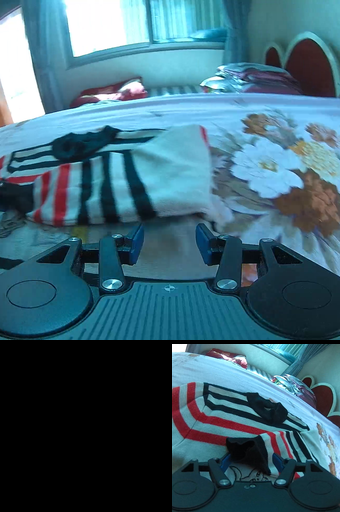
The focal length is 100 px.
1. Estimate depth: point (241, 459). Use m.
0.149 m
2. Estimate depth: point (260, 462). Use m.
0.156 m
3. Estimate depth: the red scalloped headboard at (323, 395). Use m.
1.227 m
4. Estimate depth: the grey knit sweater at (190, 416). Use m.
0.141 m
